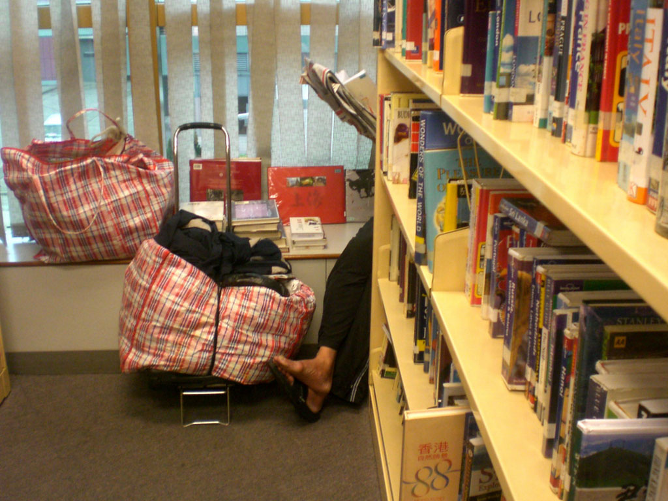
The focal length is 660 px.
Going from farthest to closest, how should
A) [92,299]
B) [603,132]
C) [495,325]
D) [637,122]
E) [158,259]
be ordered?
1. [92,299]
2. [158,259]
3. [495,325]
4. [603,132]
5. [637,122]

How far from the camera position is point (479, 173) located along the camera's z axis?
4.24 ft

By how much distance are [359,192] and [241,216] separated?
1.79 feet

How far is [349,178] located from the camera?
2.79m

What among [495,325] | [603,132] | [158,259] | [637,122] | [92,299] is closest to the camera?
[637,122]

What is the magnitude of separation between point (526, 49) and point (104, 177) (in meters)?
1.77

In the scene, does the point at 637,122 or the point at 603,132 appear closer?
the point at 637,122

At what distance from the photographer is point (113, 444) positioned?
2.13 meters

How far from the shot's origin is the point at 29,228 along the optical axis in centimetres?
237

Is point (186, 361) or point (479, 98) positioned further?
point (186, 361)

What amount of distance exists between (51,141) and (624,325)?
2.35m

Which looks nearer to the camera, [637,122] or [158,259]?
[637,122]

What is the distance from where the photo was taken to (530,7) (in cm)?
87

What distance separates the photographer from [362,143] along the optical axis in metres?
2.88

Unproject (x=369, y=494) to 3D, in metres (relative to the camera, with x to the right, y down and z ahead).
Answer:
(0.10, 0.70, 1.90)

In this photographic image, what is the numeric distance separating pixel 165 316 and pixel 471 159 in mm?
1188

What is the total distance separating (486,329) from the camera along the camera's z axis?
1079 millimetres

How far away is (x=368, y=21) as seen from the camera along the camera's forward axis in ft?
8.91

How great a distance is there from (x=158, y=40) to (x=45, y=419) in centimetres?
156

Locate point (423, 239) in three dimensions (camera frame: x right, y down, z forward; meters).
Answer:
(0.18, -0.02, 1.33)

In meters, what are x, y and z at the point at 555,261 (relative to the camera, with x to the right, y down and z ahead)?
(0.28, 0.01, 0.83)

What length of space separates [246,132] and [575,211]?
244 centimetres

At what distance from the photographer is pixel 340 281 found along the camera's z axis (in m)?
2.33
